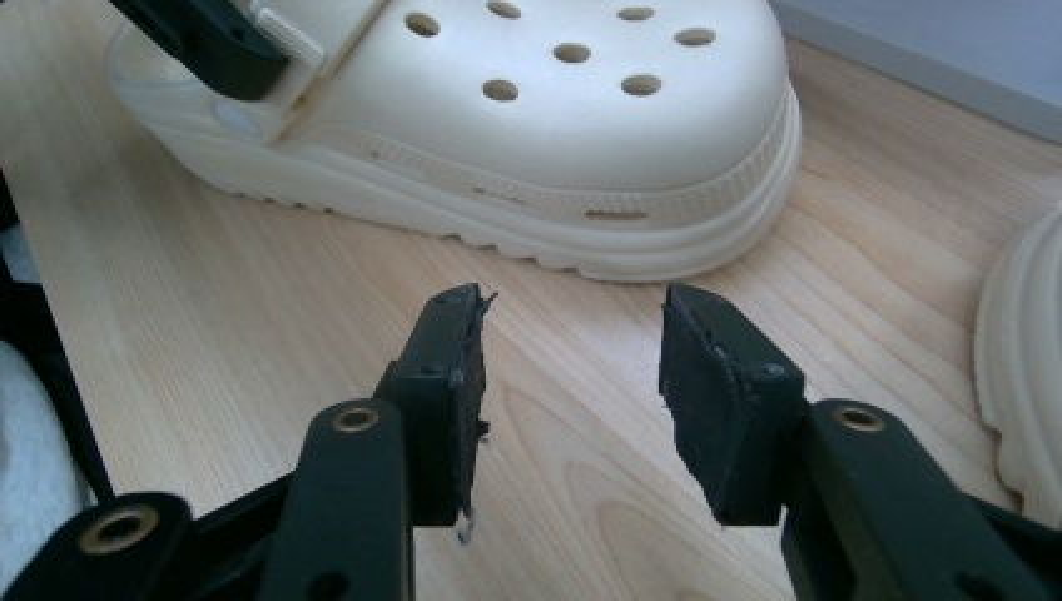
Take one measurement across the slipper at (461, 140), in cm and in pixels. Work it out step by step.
Actual span ≈ 23.3 cm
Endpoints: (164, 140), (800, 140)
Span in the image = 800 − 164 = 636 px
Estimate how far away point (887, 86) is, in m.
0.195
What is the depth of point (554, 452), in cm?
16.4
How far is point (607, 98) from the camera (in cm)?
14.3
